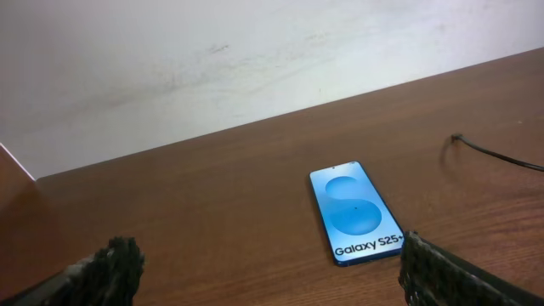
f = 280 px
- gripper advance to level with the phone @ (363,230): 15.6 centimeters
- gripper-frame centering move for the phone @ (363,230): right: 9.7 centimeters and down: 13.0 centimeters
